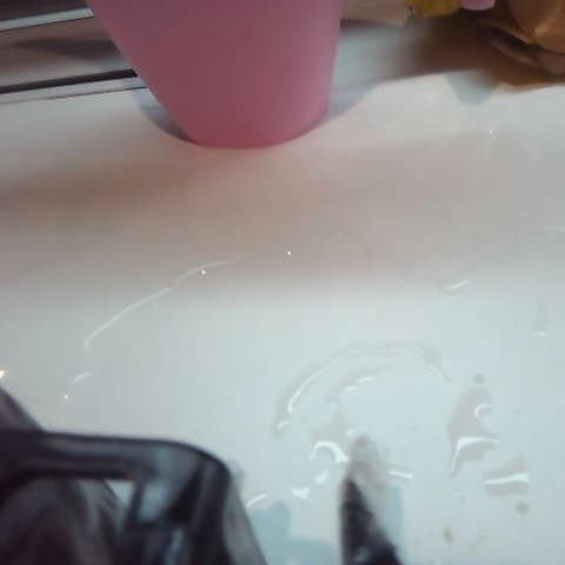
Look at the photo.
**how much the gripper must go left-right, up-down and front-back for touching the cup near (239, 70), in cm? Digits only. Count right and up and forward as positive.**
(-3.6, 3.9, 18.0)

